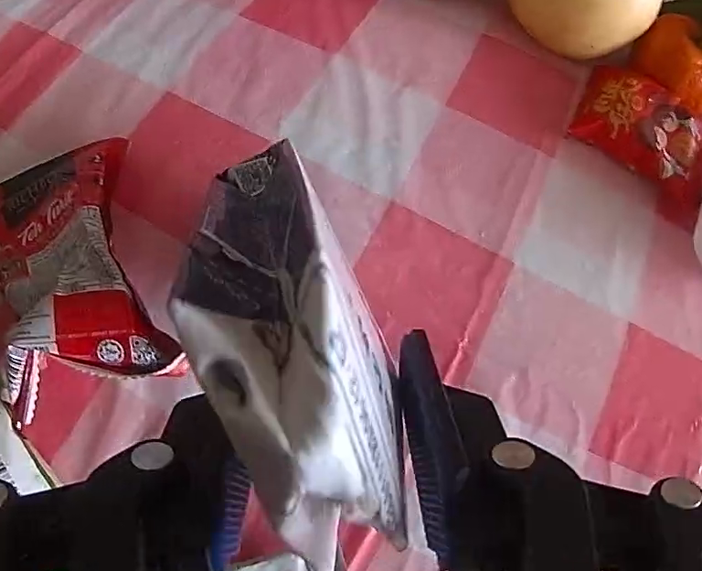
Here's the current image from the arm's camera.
Give me the direct distance from the red packet near [644, 133] to the white milk carton near [288, 334]. Use mm. Answer: 213 mm
What is the depth value of the red packet near [644, 133]? Use mm. Answer: 219 mm
Let me check the distance from the spot at [58, 63] to the spot at [361, 125]. Use mm. Answer: 152 mm
Which is closer to the camera if you compare the white milk carton near [288, 334] and the spot at [354, 48]? Answer: the white milk carton near [288, 334]
I need the actual distance from the spot at [454, 522] to the spot at [569, 407], not the on-screen one. Use mm. Answer: 138 mm
